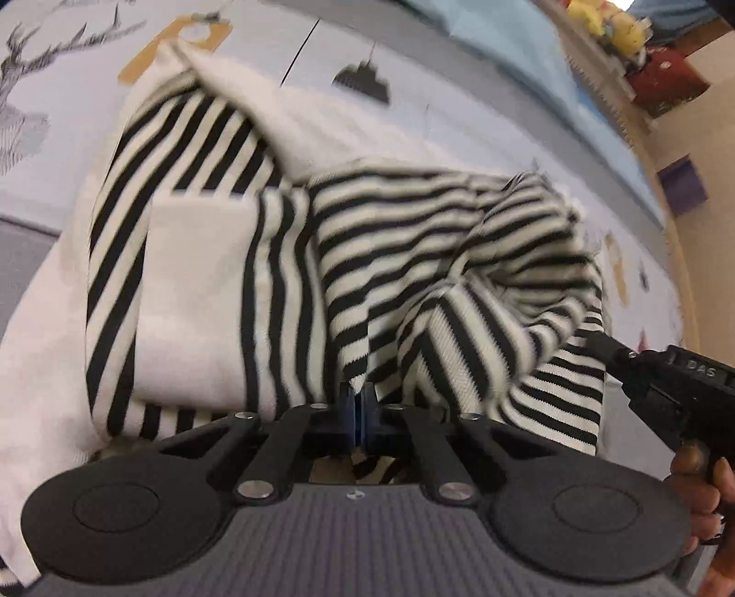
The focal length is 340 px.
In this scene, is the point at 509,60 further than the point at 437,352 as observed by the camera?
Yes

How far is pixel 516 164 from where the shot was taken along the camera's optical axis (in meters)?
0.326

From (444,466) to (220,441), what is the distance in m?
0.055

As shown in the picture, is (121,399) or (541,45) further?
(541,45)

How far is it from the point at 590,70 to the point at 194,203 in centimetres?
136.4

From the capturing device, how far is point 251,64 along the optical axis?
0.204 meters

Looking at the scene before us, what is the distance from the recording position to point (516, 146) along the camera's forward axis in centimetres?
34.0

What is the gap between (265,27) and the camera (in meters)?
0.222

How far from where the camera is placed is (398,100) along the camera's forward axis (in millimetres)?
264

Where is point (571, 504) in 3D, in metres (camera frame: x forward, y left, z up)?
(0.048, -0.041, -0.038)

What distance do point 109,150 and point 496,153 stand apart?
340 mm

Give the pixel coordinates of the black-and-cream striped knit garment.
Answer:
[414, 257]

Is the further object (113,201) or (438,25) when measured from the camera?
(438,25)

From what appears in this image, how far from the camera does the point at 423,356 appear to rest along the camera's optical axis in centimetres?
13.4

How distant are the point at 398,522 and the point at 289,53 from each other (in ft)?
1.034

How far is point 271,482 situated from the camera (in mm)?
61

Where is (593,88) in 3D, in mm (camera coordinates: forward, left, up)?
(787, -816, 768)

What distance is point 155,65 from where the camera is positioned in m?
0.149
